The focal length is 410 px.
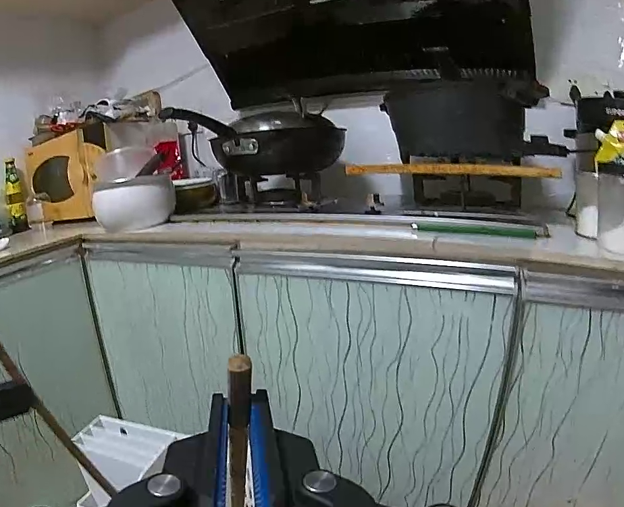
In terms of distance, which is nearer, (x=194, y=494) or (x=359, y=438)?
(x=194, y=494)

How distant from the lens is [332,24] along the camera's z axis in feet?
2.990

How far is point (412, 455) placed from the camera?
592 mm

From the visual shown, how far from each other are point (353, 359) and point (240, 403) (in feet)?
1.713

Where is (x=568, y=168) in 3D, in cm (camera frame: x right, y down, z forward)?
(64.4, -22.9, 84.5)

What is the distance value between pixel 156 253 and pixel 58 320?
0.327 metres

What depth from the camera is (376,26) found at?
88.3 cm

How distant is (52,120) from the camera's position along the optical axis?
1.077 m

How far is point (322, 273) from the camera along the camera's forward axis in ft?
1.975

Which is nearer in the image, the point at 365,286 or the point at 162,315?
the point at 365,286

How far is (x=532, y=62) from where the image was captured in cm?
78.3

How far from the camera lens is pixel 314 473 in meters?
0.079

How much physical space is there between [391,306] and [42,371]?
776 millimetres

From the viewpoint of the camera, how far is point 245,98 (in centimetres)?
118.5

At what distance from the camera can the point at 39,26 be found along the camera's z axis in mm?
1149

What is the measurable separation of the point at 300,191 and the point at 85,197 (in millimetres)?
634

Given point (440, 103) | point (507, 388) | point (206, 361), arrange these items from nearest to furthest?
point (507, 388) → point (440, 103) → point (206, 361)

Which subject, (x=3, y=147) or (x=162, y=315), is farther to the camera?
(x=3, y=147)

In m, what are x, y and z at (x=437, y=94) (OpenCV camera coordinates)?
(0.235, -0.289, 0.672)

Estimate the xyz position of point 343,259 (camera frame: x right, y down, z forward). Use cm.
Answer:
(4.5, 0.7, 58.1)

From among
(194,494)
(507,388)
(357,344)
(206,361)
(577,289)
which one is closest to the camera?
(194,494)

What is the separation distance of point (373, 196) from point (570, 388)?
0.447 meters

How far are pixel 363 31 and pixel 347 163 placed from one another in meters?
0.384
